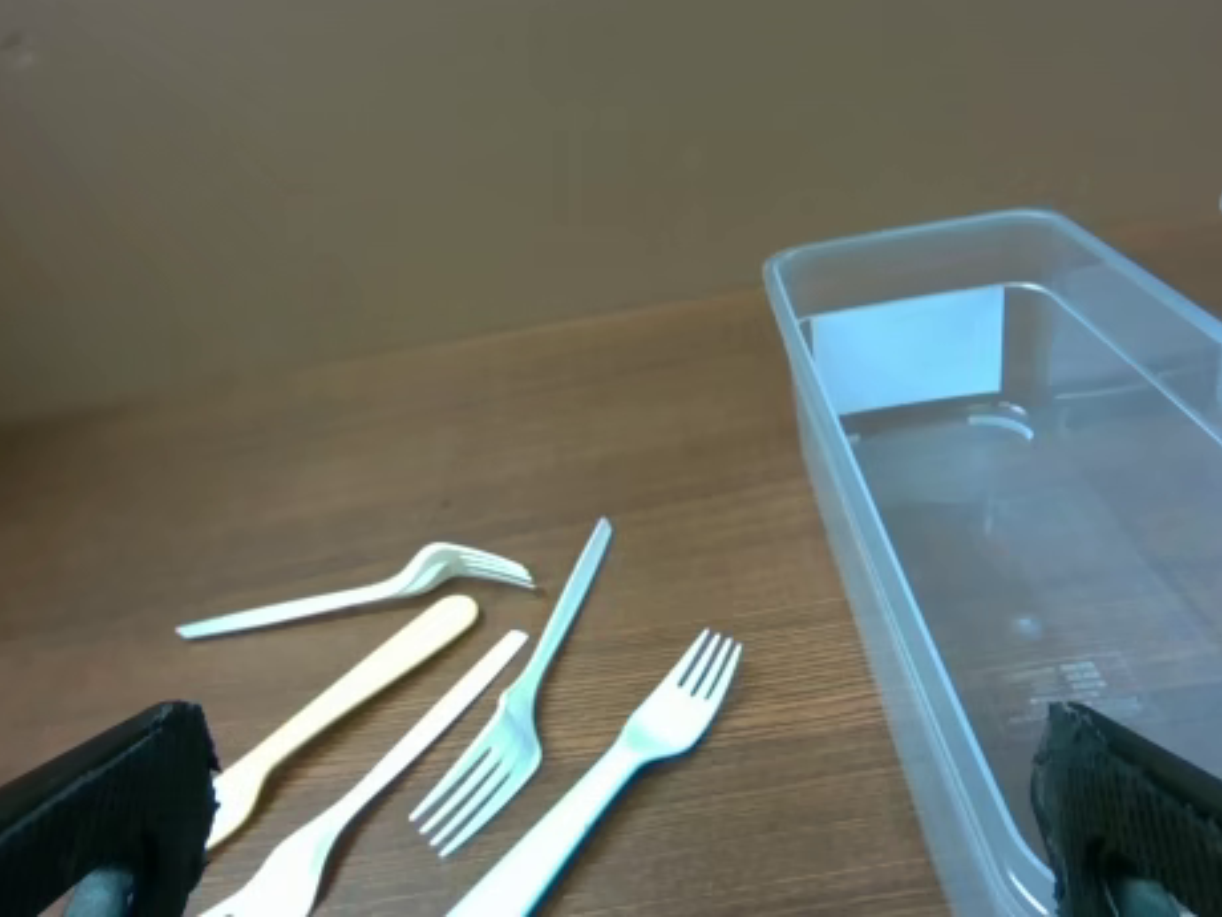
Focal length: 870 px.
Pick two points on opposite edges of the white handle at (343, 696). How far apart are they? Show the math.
Physical size ≈ 10.7 cm
Edges: (243, 772), (470, 602)
Size in pixels = √((470 − 243)² + (772 − 602)²) = 284 px
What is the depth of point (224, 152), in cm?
55.2
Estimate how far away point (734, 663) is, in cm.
32.2
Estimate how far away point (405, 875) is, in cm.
27.3
